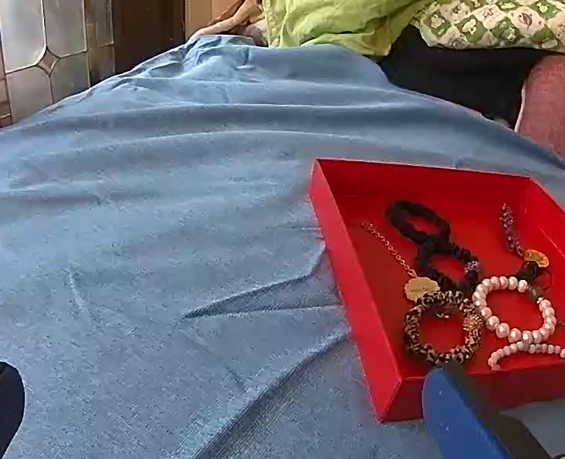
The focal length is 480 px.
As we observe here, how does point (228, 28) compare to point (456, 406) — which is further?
point (228, 28)

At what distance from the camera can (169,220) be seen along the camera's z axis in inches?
14.04

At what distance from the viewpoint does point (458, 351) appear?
10.33 inches

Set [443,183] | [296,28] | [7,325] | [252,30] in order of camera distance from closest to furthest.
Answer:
[7,325] < [443,183] < [296,28] < [252,30]

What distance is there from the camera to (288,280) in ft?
1.036

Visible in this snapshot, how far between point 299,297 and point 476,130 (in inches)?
16.90

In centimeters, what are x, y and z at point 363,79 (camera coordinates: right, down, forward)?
(12.5, -22.2, 67.9)

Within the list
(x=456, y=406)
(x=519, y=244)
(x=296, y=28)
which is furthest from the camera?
(x=296, y=28)

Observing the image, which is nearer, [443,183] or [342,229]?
[342,229]

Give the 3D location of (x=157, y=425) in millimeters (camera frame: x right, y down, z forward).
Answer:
(-59, 95, 210)

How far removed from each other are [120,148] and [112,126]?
57 millimetres

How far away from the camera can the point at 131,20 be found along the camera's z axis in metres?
1.020

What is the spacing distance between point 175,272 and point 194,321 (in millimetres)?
47

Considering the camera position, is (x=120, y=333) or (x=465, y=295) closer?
(x=120, y=333)

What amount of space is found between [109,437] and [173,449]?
3.2cm

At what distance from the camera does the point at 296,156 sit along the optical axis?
0.464 meters

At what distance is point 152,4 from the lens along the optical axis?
105.1 centimetres

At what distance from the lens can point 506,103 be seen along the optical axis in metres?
0.688

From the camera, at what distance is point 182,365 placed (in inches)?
9.62

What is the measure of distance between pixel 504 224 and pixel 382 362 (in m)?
0.234

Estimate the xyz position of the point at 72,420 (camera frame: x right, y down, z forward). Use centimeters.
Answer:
(-10.2, 9.6, 20.5)

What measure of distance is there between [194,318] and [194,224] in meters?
0.100

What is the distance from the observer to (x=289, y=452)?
0.208 meters
